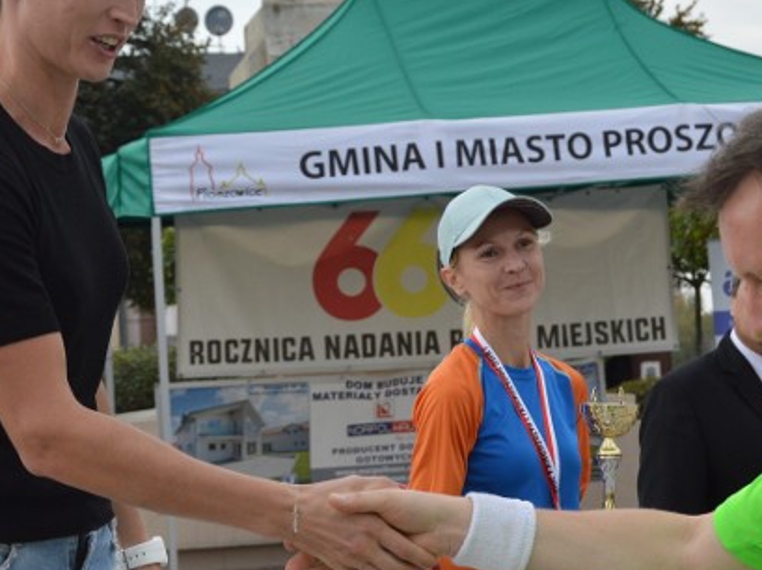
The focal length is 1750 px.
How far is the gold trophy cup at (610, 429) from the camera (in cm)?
538.3
